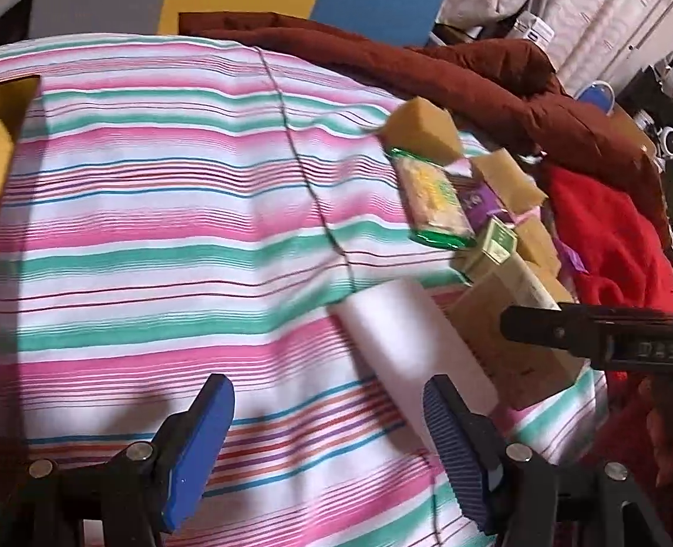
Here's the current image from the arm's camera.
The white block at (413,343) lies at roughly 7.6 inches from the camera.
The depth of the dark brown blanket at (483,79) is 16.6 inches.
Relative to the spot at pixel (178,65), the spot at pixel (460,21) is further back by 29.6 inches.
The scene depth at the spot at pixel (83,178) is 7.5 inches.
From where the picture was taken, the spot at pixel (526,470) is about 2.6 inches away.
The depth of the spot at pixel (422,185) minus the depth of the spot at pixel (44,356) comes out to 7.0 inches.
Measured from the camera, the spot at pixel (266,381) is 6.9 inches away.
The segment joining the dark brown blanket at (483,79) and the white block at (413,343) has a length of 16.5 inches.
